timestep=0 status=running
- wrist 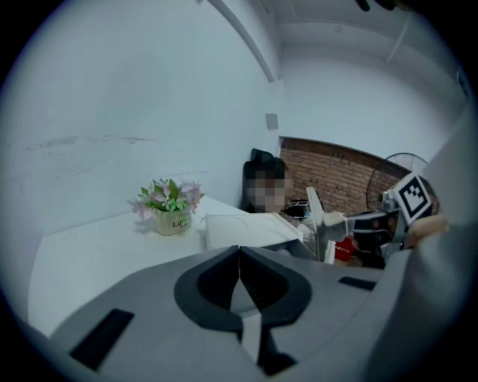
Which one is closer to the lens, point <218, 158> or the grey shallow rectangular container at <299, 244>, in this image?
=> the grey shallow rectangular container at <299, 244>
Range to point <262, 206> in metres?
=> 0.937 meters
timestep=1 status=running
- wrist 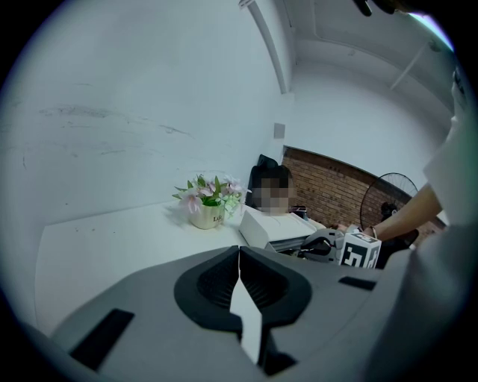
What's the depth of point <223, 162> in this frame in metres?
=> 0.703 meters
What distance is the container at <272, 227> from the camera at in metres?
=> 0.324 meters
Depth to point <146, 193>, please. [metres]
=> 0.342 meters
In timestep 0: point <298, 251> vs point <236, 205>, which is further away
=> point <236, 205>
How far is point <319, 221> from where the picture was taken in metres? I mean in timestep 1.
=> 1.524 meters
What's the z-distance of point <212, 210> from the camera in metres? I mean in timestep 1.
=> 0.339 meters
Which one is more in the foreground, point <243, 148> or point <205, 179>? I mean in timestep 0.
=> point <205, 179>
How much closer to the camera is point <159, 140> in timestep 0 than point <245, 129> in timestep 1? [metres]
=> 0.403 meters
